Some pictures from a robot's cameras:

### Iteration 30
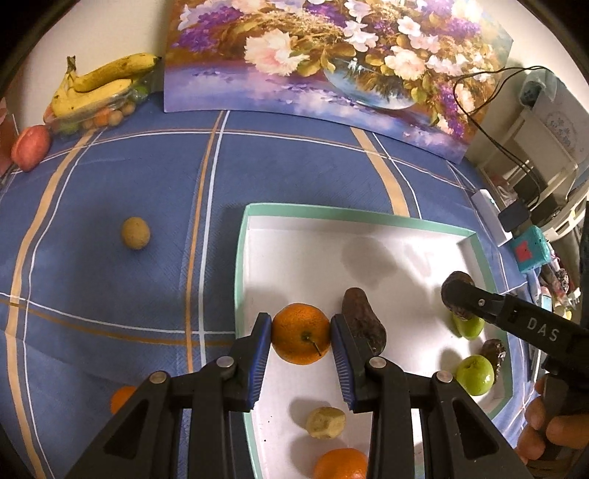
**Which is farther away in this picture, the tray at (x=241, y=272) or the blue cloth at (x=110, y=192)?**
The blue cloth


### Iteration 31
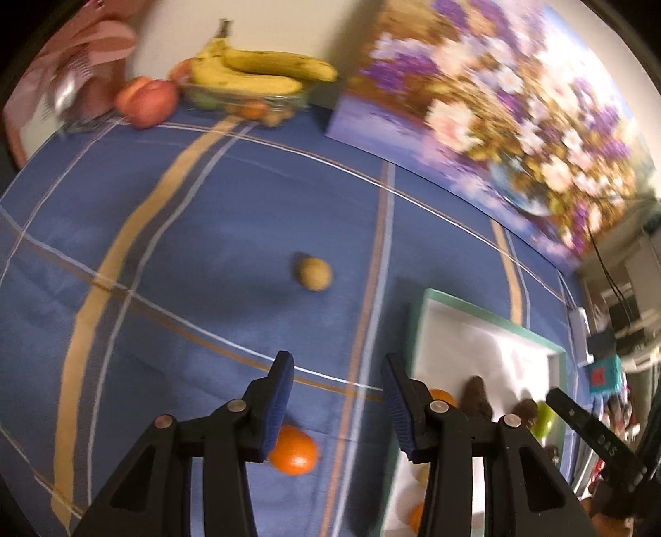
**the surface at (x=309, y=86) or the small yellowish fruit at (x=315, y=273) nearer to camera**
The small yellowish fruit at (x=315, y=273)

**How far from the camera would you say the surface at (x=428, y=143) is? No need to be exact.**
29 cm

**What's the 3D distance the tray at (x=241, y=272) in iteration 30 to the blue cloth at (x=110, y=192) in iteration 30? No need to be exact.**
17 cm

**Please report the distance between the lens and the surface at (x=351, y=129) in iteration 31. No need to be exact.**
29 cm

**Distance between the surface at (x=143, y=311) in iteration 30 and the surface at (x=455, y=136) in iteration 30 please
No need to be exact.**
56 cm

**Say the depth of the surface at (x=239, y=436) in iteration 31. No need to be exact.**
6 cm

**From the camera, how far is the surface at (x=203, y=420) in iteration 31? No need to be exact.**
7 cm

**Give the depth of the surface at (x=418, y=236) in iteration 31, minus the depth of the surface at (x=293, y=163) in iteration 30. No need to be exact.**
4 cm

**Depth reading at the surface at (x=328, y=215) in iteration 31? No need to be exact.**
24 cm

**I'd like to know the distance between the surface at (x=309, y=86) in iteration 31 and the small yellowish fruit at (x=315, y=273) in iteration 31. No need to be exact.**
27 cm

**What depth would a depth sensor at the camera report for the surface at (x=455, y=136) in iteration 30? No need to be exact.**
33 cm

